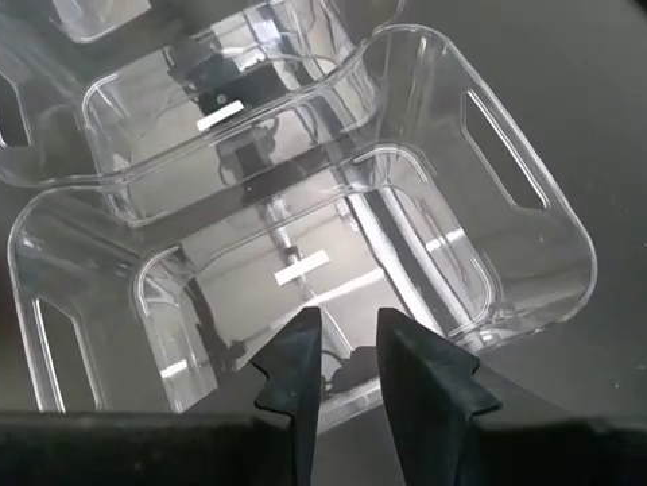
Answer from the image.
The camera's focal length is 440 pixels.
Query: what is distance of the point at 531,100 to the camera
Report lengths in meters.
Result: 0.33 meters
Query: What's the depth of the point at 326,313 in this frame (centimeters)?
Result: 30 centimeters
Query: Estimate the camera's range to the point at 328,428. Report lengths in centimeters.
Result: 28 centimeters
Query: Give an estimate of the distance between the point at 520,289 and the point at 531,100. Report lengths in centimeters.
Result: 16 centimeters
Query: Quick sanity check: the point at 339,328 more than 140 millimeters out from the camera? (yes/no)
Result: yes
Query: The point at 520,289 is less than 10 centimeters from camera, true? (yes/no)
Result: no
